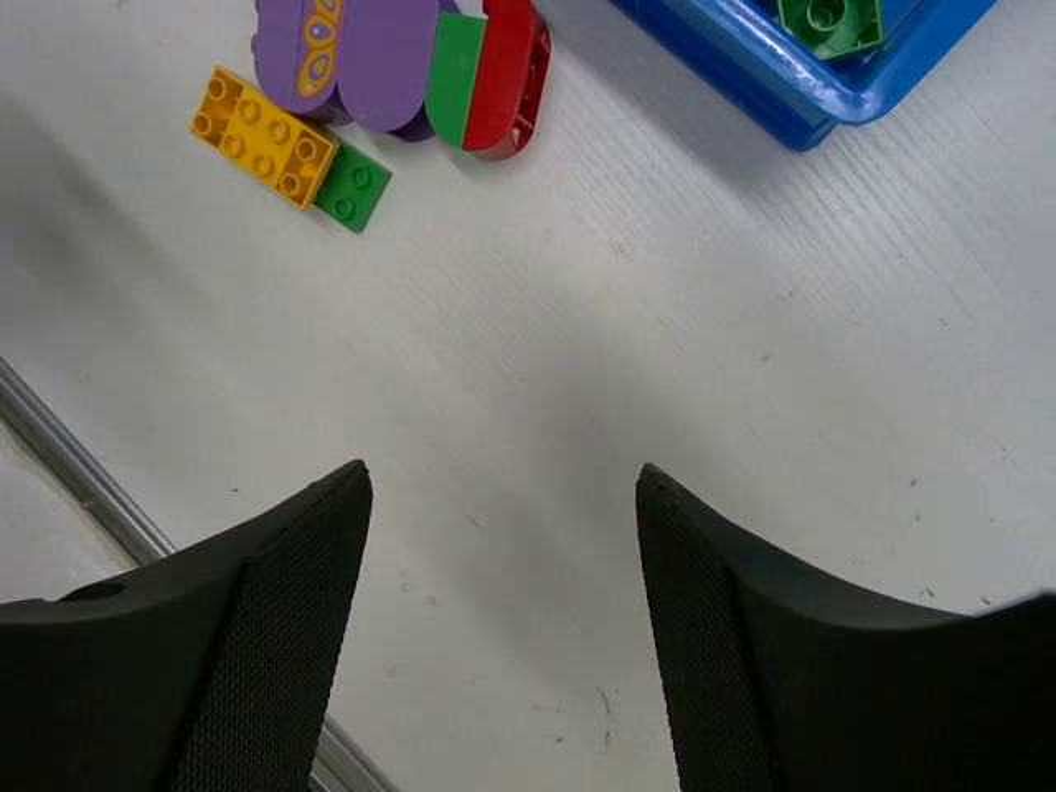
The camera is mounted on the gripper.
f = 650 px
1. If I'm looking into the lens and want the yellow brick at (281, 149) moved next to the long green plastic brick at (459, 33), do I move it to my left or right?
left
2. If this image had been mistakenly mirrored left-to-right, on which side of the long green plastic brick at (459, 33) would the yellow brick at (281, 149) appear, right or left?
right
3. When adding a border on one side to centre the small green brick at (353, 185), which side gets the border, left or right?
left
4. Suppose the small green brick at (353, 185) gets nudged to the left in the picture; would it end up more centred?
no
